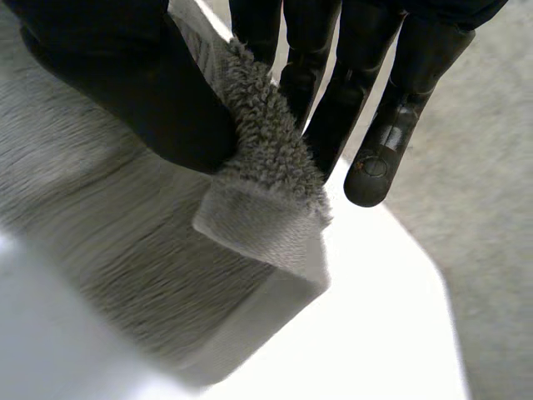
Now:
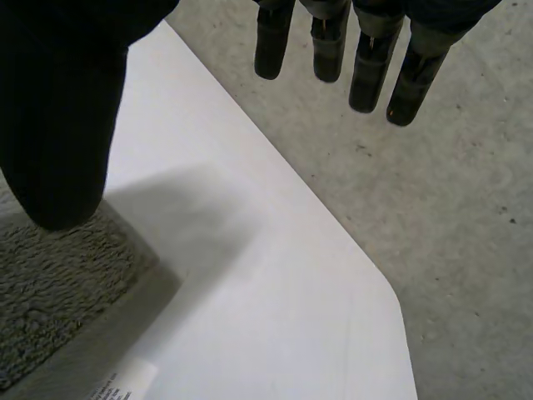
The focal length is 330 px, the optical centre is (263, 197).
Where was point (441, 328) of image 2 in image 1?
[482, 305]
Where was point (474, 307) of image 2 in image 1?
[512, 286]
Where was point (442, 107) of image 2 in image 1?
[482, 113]
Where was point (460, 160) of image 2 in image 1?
[498, 158]
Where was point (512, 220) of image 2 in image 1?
out of view
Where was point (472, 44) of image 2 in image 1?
[508, 60]
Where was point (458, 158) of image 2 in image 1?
[496, 156]
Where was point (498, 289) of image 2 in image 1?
out of view
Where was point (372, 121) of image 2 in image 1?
[420, 126]
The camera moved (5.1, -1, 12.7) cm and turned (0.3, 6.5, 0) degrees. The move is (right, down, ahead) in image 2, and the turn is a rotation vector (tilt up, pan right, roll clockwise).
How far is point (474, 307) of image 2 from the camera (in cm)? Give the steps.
In image 1: (512, 286)
Lens distortion: small
Without the rotation = (512, 286) rotated by (-0.3, -6.5, 0) degrees = (458, 281)
Parallax in y = 281 - 307 = -26 px
Pixels from centre = 281 - 197 = 84 px
Depth = (focal length * move down - pixels from centre * move ahead) / parallax = (330 * (-1) - 84 * 12.7) / (-26) = (-330 - 1066.8) / (-26) = -1396.8 / (-26) = 53.7 cm
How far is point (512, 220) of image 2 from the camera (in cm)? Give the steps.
In image 1: out of view, so can't triangulate
Depth ≈ 49.1 cm
